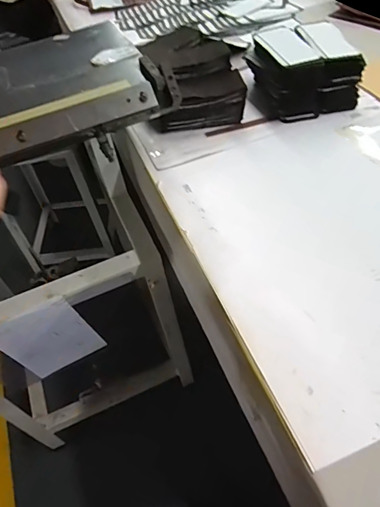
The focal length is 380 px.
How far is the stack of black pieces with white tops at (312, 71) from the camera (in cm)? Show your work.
Edge pixels: (247, 63), (366, 63)
Physical size ≈ 22.3 cm
Apparent size = 366 - 247 = 119 px
Distance = focal length * physical size / apparent size = 380 * 22.3 / 119 = 71.2 cm
